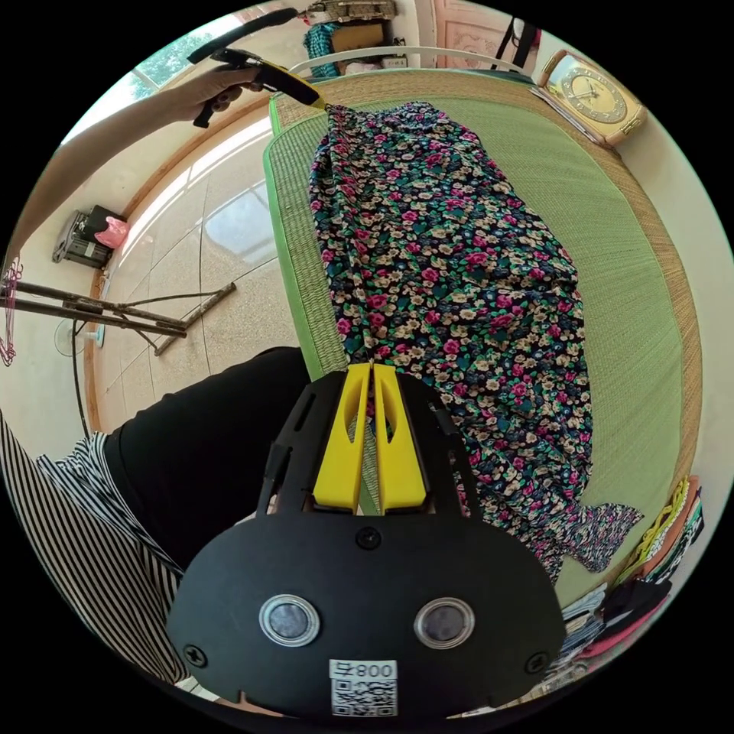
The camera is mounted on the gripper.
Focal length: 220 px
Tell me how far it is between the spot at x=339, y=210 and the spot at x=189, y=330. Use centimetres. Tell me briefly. About 130.5 cm, straight-line.
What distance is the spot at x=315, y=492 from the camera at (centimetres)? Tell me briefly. Looks like 6.0 cm.
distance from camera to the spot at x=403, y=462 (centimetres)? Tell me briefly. 7.0 cm or so.
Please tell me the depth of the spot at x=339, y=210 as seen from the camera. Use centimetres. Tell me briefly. Somewhere near 19.6 cm.
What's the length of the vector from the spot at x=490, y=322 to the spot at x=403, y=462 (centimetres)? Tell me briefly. Straight line: 17.1 cm.
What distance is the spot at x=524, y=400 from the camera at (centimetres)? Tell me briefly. About 18.3 cm from the camera.
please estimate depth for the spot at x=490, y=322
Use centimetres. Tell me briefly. Somewhere near 18.0 cm.
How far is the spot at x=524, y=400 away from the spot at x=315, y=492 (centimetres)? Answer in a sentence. It comes to 21.2 cm.
